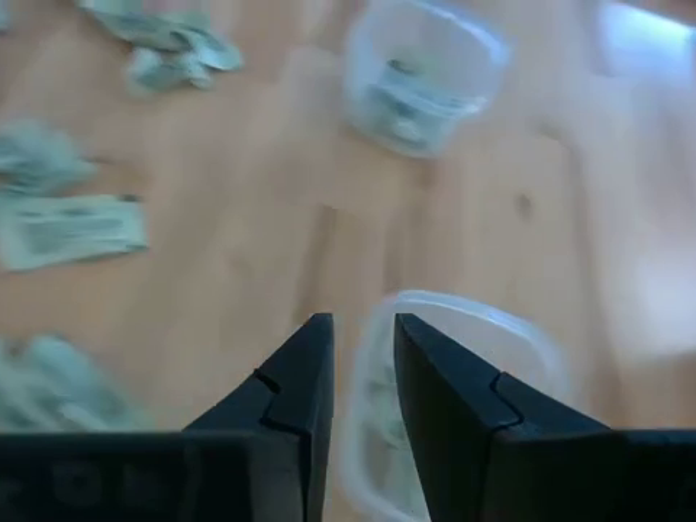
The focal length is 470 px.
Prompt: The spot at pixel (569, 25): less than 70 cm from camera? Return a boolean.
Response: True

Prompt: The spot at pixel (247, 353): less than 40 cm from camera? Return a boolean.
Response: True

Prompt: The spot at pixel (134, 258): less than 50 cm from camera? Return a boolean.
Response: True

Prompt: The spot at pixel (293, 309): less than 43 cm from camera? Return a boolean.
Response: True

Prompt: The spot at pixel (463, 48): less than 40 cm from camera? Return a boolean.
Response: True

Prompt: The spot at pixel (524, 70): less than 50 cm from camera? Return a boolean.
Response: True

